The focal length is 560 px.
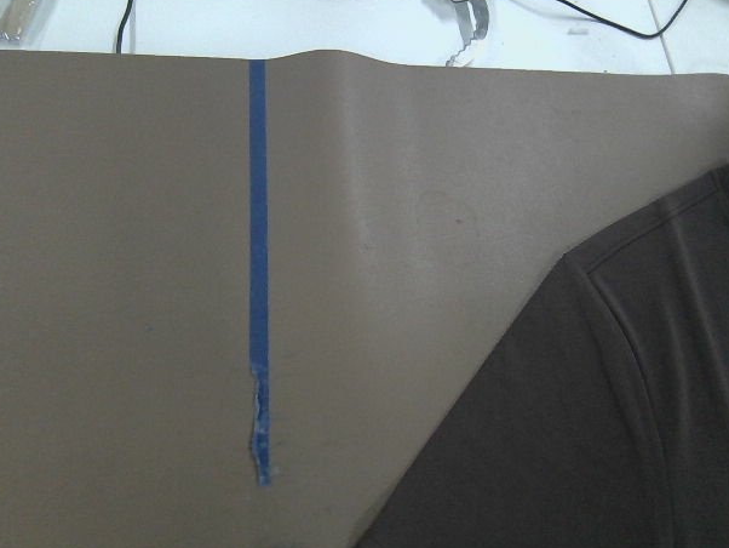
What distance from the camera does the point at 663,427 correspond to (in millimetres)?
319

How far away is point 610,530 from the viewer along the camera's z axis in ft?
0.965

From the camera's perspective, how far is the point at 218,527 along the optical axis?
0.267m

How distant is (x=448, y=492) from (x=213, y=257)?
0.584 feet

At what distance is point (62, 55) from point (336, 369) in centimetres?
25.7

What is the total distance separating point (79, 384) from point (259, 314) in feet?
0.311

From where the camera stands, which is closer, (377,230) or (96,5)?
(377,230)

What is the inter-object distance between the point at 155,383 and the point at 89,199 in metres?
0.113

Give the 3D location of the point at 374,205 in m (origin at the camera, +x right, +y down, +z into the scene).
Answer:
(0.006, -0.041, 0.342)

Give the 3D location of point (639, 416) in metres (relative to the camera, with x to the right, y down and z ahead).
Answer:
(0.157, 0.081, 0.319)

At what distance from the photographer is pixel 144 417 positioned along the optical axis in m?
0.280

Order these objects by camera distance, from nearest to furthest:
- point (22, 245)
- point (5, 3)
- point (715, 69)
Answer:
point (22, 245) < point (5, 3) < point (715, 69)

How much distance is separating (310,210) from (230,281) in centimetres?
6.4

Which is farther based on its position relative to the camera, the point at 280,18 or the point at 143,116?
the point at 280,18

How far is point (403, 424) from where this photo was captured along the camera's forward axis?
0.976 ft

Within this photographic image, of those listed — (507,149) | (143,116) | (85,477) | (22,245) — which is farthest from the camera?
(507,149)

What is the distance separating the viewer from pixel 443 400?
0.305 metres

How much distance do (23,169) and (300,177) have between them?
15.5cm

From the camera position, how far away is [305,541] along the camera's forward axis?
27.1 cm

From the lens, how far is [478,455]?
0.298 meters

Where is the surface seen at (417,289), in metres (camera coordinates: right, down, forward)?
(0.031, 0.009, 0.326)

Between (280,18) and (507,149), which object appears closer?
(507,149)

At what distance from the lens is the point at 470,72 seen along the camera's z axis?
389 mm
